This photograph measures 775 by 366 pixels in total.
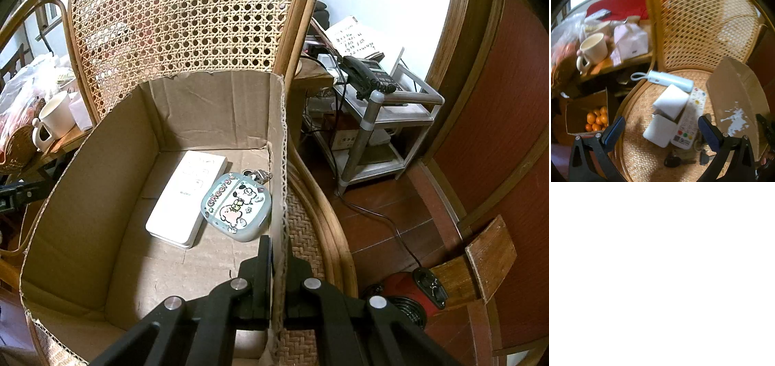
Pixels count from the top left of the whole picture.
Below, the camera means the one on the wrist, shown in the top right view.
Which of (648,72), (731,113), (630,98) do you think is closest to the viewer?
(731,113)

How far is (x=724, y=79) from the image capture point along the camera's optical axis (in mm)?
164

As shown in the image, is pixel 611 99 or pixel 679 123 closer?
pixel 679 123

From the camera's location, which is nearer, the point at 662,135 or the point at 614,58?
the point at 662,135

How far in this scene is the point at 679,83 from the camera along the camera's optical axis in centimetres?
20.0

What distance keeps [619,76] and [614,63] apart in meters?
0.18

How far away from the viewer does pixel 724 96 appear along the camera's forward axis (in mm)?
163

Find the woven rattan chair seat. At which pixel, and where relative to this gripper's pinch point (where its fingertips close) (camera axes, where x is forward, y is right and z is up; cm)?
(635, 154), offset (0.4, -5.4, -9.1)

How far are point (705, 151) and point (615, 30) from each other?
1.584 ft

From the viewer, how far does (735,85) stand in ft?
0.42

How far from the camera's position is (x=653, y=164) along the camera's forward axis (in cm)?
12.6

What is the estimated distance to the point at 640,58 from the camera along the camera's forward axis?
26.7 cm

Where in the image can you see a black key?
(672, 161)

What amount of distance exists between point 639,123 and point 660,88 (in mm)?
102

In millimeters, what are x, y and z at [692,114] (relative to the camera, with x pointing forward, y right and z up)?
(167, 63, -48)

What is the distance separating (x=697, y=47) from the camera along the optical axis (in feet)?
0.67

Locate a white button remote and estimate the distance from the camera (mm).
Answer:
(690, 126), 154 mm

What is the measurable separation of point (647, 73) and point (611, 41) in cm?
30.4

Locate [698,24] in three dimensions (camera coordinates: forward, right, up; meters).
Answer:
(0.149, 0.089, 0.163)

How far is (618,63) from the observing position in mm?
250
